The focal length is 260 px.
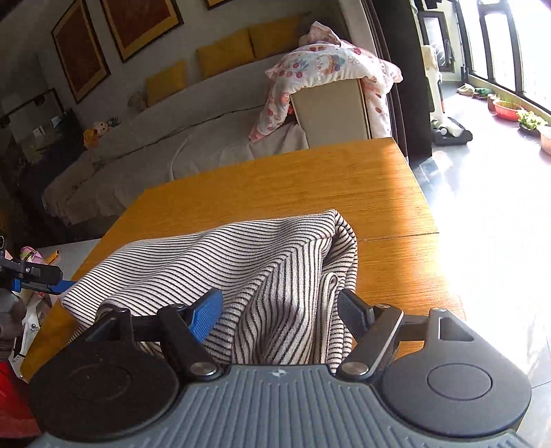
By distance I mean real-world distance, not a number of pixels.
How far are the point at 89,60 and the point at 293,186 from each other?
2.657 m

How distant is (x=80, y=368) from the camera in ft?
0.149

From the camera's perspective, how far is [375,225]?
0.881ft

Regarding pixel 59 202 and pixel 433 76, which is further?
pixel 59 202

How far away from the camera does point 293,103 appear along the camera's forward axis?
78.0 cm

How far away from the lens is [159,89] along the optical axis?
157.6 cm

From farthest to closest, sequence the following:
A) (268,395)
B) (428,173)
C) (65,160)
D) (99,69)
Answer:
(65,160), (99,69), (428,173), (268,395)

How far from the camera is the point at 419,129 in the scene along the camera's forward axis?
46.28 inches

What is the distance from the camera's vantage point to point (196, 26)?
1279mm

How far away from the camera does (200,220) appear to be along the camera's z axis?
40.1cm

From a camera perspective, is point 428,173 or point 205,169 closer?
point 205,169

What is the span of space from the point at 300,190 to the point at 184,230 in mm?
194

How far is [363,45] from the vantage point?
2.706 feet

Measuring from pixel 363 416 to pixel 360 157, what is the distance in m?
0.407

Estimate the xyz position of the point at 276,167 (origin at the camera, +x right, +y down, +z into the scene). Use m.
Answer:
(-0.004, -0.122, 0.462)

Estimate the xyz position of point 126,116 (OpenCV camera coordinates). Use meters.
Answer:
(-1.378, -1.061, 1.856)

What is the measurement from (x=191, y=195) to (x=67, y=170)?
7.785ft

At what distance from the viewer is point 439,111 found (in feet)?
4.330

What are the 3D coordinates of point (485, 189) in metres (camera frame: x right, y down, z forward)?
(1.035, -0.224, 0.962)

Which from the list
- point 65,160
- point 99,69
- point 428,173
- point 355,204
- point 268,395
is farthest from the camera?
point 65,160

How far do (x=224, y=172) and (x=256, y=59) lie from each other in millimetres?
1252

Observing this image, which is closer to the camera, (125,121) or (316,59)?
(316,59)

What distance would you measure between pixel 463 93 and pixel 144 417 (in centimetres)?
336.0
